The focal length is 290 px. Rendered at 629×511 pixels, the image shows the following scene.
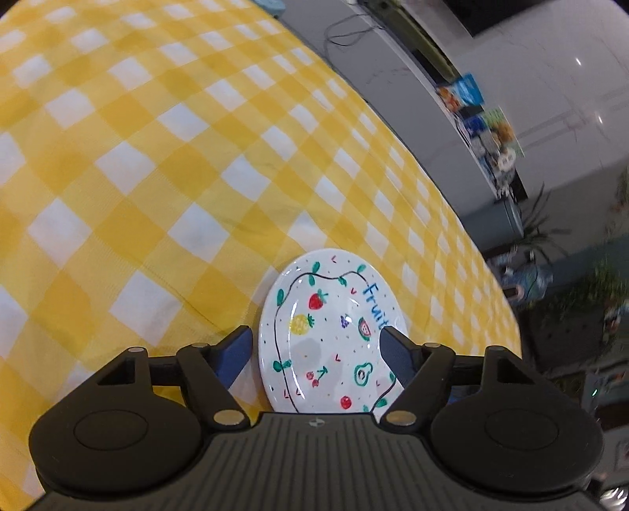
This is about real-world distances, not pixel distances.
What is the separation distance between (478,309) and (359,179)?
1.033 feet

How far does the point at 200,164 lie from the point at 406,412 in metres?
0.180

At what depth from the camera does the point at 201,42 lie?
0.664 ft

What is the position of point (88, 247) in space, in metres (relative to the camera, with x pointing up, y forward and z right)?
(0.007, 0.116, -0.115)

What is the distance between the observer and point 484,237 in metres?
1.558

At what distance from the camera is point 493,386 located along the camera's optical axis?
6.5 cm

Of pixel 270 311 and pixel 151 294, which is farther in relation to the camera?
pixel 270 311

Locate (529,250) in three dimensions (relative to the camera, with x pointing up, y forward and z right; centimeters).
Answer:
(9.4, 200.2, 180.2)

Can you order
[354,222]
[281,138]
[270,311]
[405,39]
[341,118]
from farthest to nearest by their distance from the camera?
[405,39] > [341,118] > [354,222] > [281,138] > [270,311]

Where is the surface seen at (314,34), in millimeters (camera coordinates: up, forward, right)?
(1151, 1160, -6)

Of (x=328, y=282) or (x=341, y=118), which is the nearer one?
(x=328, y=282)

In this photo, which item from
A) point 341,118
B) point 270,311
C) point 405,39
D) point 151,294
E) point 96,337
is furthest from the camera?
point 405,39

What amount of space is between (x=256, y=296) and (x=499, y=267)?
2.559 meters

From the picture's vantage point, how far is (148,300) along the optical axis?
0.433 ft

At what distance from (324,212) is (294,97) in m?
0.132

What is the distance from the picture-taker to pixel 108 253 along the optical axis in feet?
0.404

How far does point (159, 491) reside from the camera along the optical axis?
3.4 cm

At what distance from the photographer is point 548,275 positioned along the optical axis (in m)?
1.923

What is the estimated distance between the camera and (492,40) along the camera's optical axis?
3.381ft

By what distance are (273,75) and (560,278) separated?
292.3 centimetres

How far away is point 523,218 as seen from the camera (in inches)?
68.21

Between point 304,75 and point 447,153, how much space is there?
4.792 feet

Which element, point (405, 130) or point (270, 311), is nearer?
point (270, 311)
